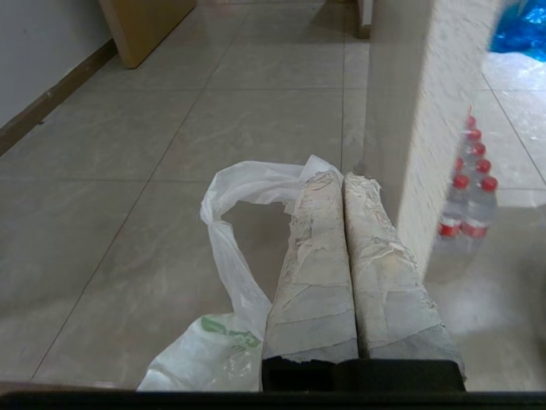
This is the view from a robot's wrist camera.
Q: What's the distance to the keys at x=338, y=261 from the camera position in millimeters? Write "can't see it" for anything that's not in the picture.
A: can't see it
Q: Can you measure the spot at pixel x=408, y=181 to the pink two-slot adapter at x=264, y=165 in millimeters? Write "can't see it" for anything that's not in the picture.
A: can't see it
